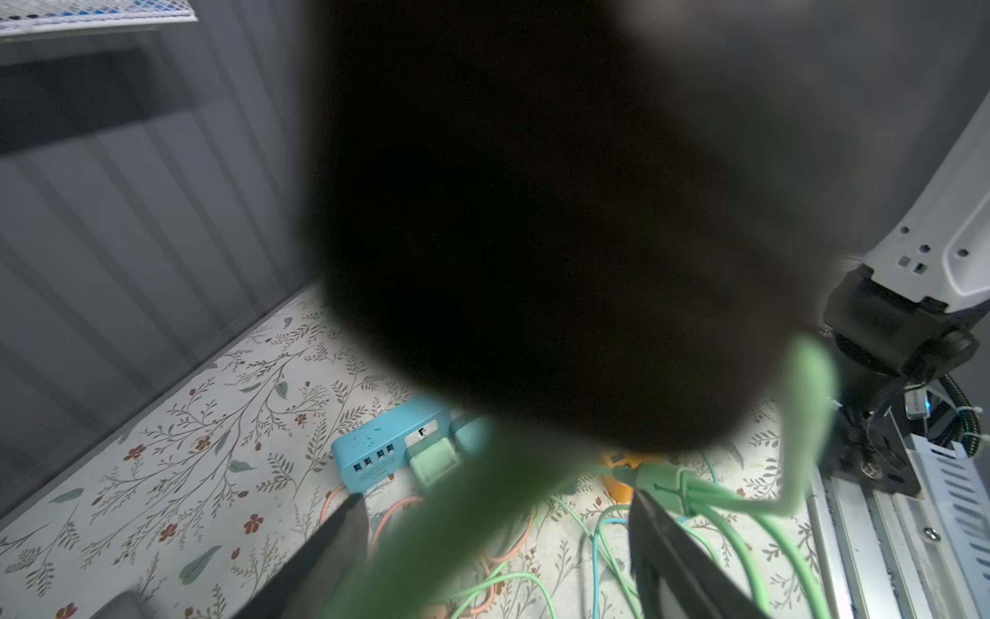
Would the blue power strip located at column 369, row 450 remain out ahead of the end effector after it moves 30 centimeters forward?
No
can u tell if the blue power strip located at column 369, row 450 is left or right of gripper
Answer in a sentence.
Relative to my fingers, the blue power strip located at column 369, row 450 is on my left.
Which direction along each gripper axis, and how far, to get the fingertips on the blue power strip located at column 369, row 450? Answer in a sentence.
It's 11.5 centimeters left, 16.3 centimeters down and 16.6 centimeters forward in the gripper's frame.
